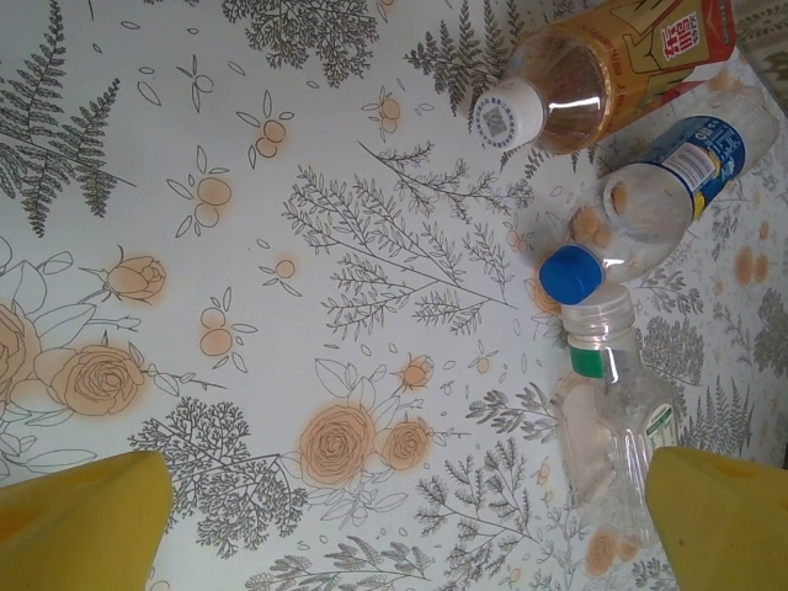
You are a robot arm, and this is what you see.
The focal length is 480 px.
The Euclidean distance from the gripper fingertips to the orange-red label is 24.9 centimeters.
